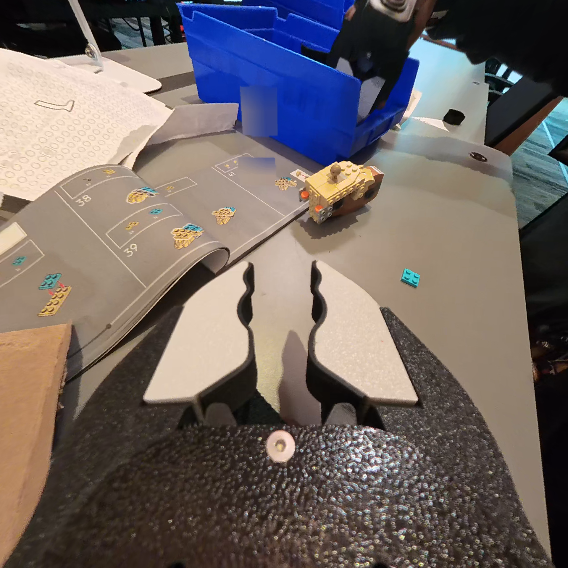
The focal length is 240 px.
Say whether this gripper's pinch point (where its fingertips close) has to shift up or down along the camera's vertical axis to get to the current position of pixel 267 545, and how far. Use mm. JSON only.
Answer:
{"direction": "down", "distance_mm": 52}

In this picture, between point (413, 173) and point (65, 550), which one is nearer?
point (65, 550)

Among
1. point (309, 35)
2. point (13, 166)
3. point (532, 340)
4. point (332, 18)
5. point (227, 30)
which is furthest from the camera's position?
point (332, 18)

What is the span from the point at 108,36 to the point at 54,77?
2116mm

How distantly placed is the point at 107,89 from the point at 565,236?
543 millimetres

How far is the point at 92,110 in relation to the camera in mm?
249

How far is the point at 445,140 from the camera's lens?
472mm

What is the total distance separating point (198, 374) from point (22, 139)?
31.0 cm

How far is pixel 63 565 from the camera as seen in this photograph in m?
0.036

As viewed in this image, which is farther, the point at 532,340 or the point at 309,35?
the point at 309,35

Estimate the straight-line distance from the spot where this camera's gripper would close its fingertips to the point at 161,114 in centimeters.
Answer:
31.6

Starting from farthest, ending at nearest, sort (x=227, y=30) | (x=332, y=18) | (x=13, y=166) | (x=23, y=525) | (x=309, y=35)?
(x=332, y=18)
(x=309, y=35)
(x=227, y=30)
(x=13, y=166)
(x=23, y=525)

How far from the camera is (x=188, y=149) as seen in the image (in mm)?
305

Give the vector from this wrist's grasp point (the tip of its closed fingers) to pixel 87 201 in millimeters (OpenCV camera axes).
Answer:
(-148, -52, 37)

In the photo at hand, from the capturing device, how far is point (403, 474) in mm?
45

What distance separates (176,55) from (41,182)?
19.15 inches

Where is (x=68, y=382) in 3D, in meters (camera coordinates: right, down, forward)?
(-0.129, 0.059, 0.142)

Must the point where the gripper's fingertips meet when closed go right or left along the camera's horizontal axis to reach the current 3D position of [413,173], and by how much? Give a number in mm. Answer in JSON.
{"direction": "right", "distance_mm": 203}

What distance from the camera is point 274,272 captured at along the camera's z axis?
21.6 cm

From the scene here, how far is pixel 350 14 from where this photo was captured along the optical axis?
0.915ft

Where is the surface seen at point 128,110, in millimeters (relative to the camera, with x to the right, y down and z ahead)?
(-181, -202, 277)

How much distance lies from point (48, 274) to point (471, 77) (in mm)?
1997

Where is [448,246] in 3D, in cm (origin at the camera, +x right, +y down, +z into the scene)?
(19.2, -4.3, 27.9)

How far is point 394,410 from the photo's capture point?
2.35 inches

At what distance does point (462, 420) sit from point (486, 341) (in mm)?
205

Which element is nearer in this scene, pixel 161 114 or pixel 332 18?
pixel 161 114

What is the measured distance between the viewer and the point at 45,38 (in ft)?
4.327
